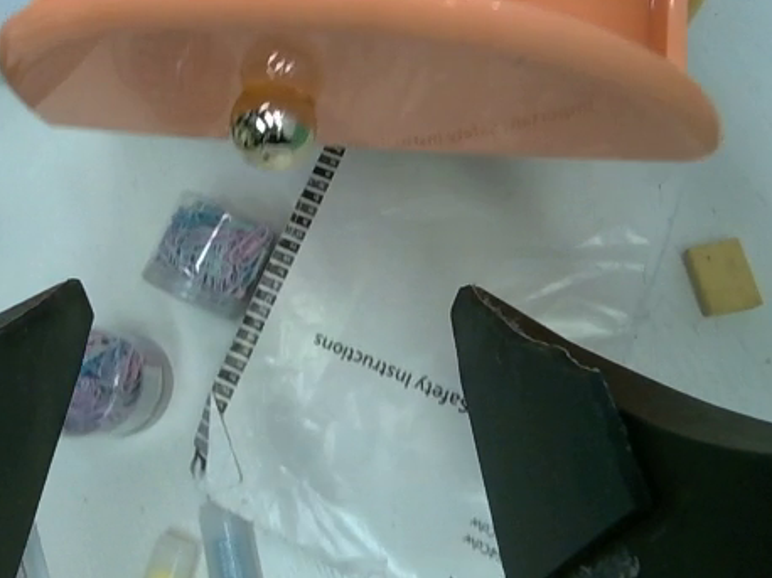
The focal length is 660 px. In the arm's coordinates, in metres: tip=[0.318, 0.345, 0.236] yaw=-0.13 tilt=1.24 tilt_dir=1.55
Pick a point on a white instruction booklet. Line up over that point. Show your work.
White instruction booklet: at (336, 440)
Going straight down, the gripper lands at: (404, 388)
Error right in the picture ≈ -0.035 m
Error up in the picture ≈ -0.025 m
Picture right, in the arm's axes = (cos(yaw), sin(yaw)) = (cos(-0.13), sin(-0.13)) = (0.992, -0.130)
Picture up, in the arm's axes = (-sin(yaw), cos(yaw)) = (0.130, 0.992)
Move = error right * picture right + error up * picture up = -0.035 * (0.992, -0.130) + (-0.025) * (0.130, 0.992) = (-0.038, -0.020) m
New position = tip + move = (0.318, 0.345) + (-0.038, -0.020) = (0.280, 0.325) m
Distance to move = sqrt((-0.038)^2 + (-0.020)^2) = 0.043 m
Lined up to begin with (within 0.02 m)? 0.043 >= 0.02, so no
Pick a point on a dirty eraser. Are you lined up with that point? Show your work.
Dirty eraser: at (718, 267)
Going straight down, the gripper lands at: (404, 388)
Error right in the picture ≈ 0.149 m
Error up in the picture ≈ 0.051 m
Picture right, in the arm's axes = (cos(yaw), sin(yaw)) = (cos(-0.13), sin(-0.13)) = (0.992, -0.130)
Picture up, in the arm's axes = (-sin(yaw), cos(yaw)) = (0.130, 0.992)
Move = error right * picture right + error up * picture up = 0.149 * (0.992, -0.130) + 0.051 * (0.130, 0.992) = (0.154, 0.031) m
New position = tip + move = (0.318, 0.345) + (0.154, 0.031) = (0.472, 0.376) m
Distance to move = sqrt(0.154^2 + 0.031^2) = 0.157 m
Lined up (within 0.02 m)? 0.157 >= 0.02, so no
